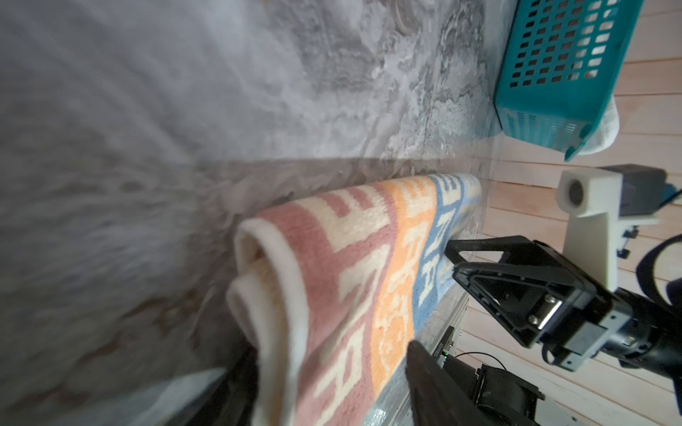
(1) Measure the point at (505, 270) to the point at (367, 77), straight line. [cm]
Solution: 18.9 cm
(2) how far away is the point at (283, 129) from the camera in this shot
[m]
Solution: 0.081 m
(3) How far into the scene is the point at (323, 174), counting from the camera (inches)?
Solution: 4.0 in
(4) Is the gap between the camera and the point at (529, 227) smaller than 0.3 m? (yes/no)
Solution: no
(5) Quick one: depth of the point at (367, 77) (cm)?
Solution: 10.9 cm
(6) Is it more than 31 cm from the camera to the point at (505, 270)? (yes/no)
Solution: no
